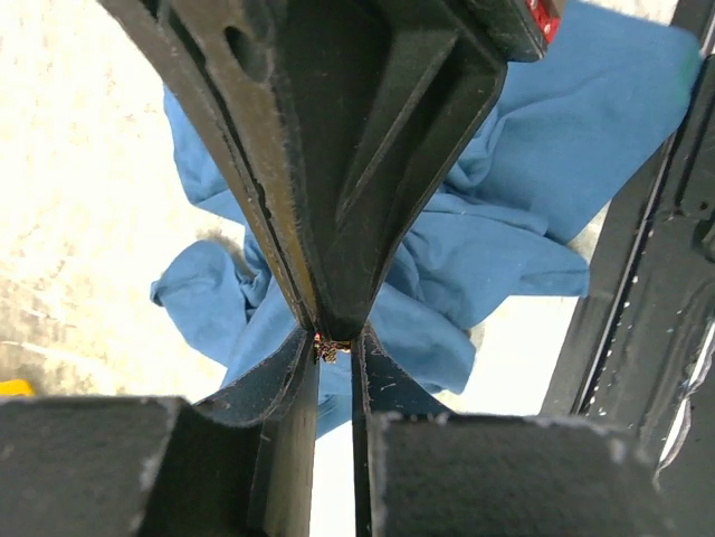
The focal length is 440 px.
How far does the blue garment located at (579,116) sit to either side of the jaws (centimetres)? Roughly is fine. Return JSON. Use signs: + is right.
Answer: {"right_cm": 17}
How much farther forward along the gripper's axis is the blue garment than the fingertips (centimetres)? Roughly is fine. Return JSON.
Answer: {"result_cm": 22}
